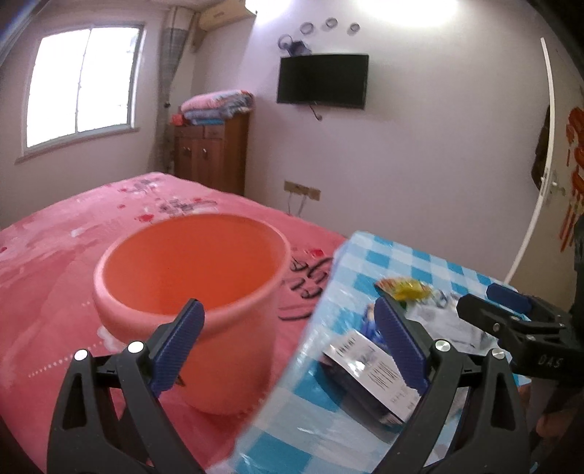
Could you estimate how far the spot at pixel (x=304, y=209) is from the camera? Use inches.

approximately 74.0 in

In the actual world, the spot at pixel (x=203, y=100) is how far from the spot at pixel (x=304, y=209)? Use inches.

approximately 51.8 in

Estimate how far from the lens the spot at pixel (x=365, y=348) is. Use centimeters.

approximately 22.9 cm

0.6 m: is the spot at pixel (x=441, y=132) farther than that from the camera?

yes

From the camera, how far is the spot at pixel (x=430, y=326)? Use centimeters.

approximately 25.8 cm

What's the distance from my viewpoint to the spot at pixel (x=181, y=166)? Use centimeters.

approximately 220.7 cm

